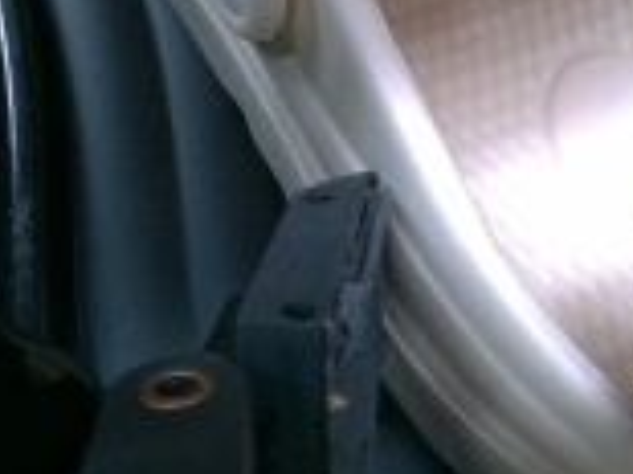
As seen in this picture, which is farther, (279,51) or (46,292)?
(46,292)

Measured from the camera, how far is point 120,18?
0.575ft

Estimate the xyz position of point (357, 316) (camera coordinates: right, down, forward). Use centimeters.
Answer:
(0.4, 0.7, 8.0)

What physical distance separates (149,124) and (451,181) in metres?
0.092

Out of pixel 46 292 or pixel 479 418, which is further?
pixel 46 292

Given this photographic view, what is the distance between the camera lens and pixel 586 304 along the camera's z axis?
100 millimetres

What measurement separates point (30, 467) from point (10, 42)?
11.7 cm

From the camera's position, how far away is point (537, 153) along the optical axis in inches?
4.31

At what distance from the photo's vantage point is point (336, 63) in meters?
0.092

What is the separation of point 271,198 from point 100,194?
29mm

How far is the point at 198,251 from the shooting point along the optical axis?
0.158 meters

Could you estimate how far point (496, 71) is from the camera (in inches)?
4.56

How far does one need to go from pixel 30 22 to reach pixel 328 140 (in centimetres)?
9.2

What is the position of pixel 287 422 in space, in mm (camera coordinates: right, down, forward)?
(-2, 15, 72)

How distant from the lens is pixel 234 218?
0.160 metres

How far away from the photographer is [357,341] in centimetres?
8.1

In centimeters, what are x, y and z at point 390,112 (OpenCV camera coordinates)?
(0.8, -1.2, 8.8)

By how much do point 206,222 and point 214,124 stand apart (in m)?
0.019

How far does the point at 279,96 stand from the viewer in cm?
11.1

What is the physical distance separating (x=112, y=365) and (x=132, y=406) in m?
0.085
